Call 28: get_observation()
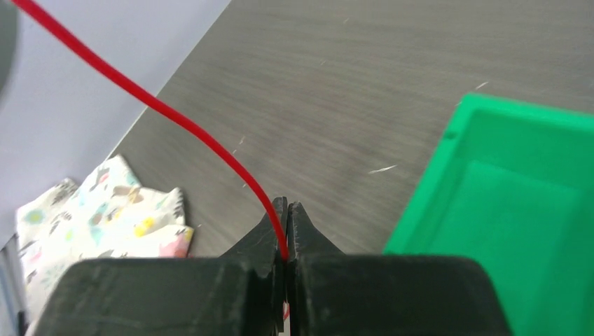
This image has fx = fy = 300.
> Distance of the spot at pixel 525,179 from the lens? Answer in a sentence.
The picture puts the spot at pixel 525,179 at a depth of 23.4 centimetres.
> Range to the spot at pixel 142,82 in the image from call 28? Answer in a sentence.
The spot at pixel 142,82 in the image from call 28 has a depth from the camera of 58.4 centimetres.
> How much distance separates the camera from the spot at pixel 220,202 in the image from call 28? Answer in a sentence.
Measured from the camera, the spot at pixel 220,202 in the image from call 28 is 36.4 centimetres away.
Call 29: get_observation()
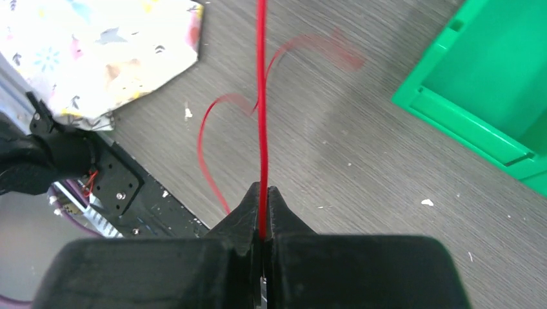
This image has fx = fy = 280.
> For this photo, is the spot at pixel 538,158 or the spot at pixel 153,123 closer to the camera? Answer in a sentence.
Between the spot at pixel 538,158 and the spot at pixel 153,123, the lens is nearest to the spot at pixel 538,158.
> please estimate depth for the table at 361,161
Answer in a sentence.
In this image, the depth of the table at 361,161 is roughly 28.6 centimetres.
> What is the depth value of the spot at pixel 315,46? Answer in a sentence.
The distance between the lens and the spot at pixel 315,46 is 28.5 centimetres.
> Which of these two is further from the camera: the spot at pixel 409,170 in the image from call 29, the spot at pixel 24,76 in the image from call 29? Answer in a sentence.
Of the spot at pixel 409,170 in the image from call 29 and the spot at pixel 24,76 in the image from call 29, the one with the larger depth is the spot at pixel 24,76 in the image from call 29.
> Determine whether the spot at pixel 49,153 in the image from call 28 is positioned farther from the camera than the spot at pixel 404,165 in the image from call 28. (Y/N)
Y.
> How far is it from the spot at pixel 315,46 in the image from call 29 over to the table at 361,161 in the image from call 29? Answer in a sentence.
The vector from the spot at pixel 315,46 in the image from call 29 to the table at 361,161 in the image from call 29 has a length of 12.7 centimetres.
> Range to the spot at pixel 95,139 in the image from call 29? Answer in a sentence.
The range from the camera to the spot at pixel 95,139 in the image from call 29 is 37.6 centimetres.
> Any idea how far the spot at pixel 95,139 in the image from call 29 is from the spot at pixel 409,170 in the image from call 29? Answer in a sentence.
The direct distance between the spot at pixel 95,139 in the image from call 29 and the spot at pixel 409,170 in the image from call 29 works out to 38.9 centimetres.
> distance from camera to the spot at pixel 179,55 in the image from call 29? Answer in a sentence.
The camera sees the spot at pixel 179,55 in the image from call 29 at a depth of 31.3 centimetres.
